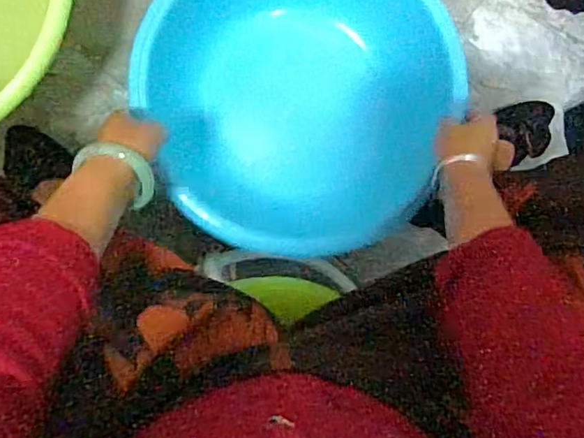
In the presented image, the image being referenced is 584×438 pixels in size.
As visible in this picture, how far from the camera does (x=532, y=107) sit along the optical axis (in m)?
0.680

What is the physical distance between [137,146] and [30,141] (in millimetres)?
290

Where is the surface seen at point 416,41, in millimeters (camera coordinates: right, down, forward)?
(146, -208, 621)

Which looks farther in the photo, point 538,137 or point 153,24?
point 538,137

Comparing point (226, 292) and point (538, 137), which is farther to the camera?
point (538, 137)

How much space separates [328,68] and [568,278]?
0.382m

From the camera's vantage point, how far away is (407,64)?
0.636 meters

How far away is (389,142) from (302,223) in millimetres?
146

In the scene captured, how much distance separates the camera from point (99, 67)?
70.0 centimetres

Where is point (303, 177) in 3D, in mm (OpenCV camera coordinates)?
(16, -55, 699)

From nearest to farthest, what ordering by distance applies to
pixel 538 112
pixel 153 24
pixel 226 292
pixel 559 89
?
1. pixel 226 292
2. pixel 153 24
3. pixel 538 112
4. pixel 559 89

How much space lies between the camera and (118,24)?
0.697 metres

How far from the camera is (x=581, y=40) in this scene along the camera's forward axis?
757 millimetres

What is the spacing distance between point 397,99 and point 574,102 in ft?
1.007

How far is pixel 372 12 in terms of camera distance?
0.628 meters

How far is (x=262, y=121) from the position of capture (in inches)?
27.04

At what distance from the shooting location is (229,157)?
0.683 m

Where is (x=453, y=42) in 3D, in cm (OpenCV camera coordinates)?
(18.4, -20.0, 60.1)

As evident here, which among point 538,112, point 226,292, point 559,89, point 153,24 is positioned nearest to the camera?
point 226,292

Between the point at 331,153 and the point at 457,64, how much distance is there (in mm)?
187

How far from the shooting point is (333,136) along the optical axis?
69.0cm

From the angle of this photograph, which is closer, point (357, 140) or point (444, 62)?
point (444, 62)

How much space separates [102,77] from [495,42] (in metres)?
0.536
